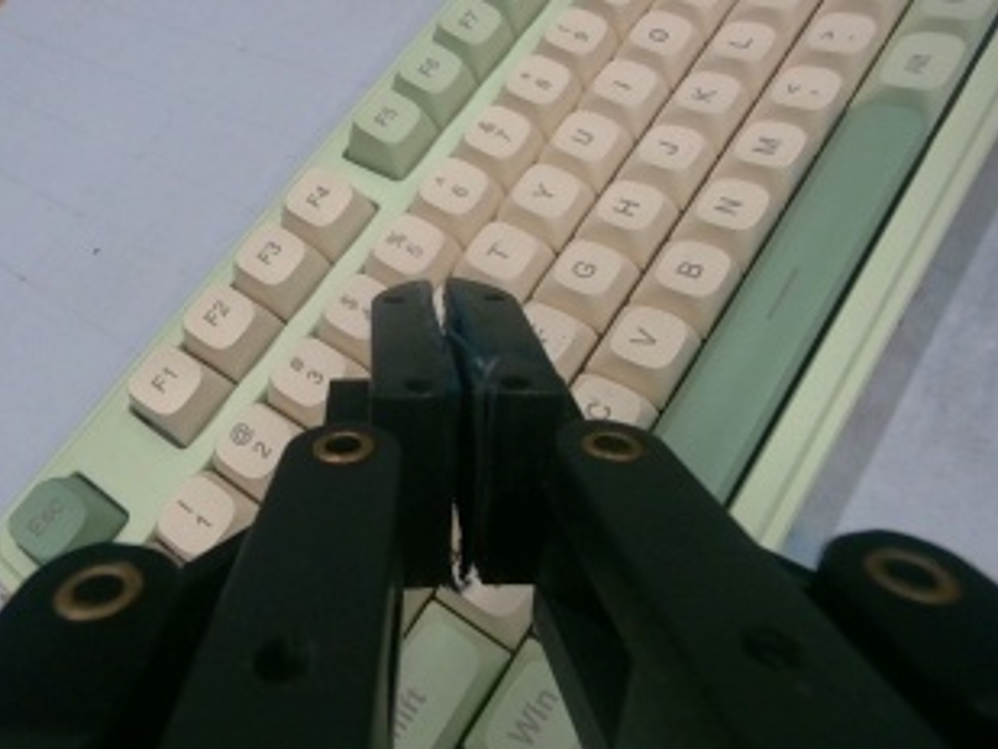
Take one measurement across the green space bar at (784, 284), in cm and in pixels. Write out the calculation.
True size ~ 1.7 cm
Opposite edges: (754, 267), (833, 312)
Apparent size = sqrt((833 - 754)**2 + (312 - 267)**2) = 91 px
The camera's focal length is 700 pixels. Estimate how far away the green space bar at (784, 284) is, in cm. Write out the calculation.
Depth = focal length * true size / apparent size = 700 * 1.7 / 91 = 13.1 cm
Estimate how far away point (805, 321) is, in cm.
13.7
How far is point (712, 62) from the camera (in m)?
0.17
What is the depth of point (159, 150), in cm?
25.6
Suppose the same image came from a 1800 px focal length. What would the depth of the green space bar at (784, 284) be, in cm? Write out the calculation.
Depth = focal length * true size / apparent size = 1800 * 1.7 / 91 = 33.6 cm
